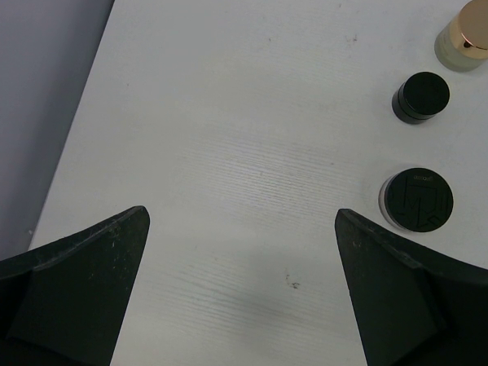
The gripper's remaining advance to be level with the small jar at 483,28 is 21.8 centimeters.
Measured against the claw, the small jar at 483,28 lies right.
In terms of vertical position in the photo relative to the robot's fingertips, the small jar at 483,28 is further up.
